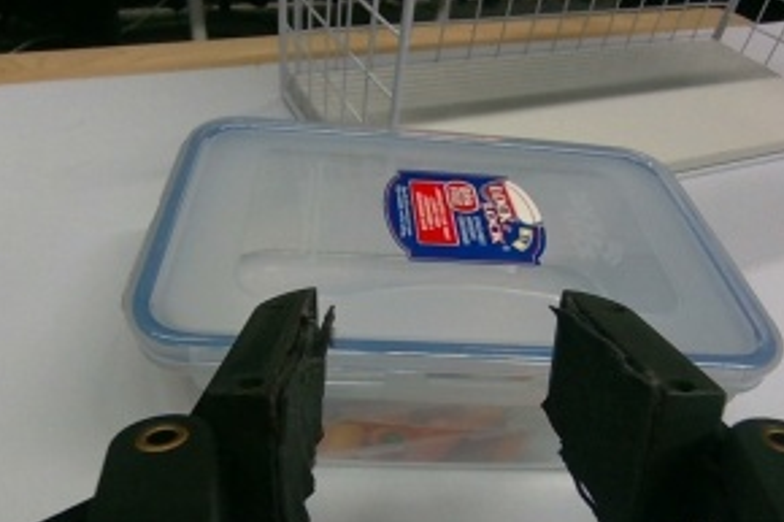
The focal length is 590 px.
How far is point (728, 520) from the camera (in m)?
0.068
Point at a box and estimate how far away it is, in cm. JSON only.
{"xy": [447, 266], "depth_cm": 18.4}
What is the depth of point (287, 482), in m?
0.077
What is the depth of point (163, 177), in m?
0.318
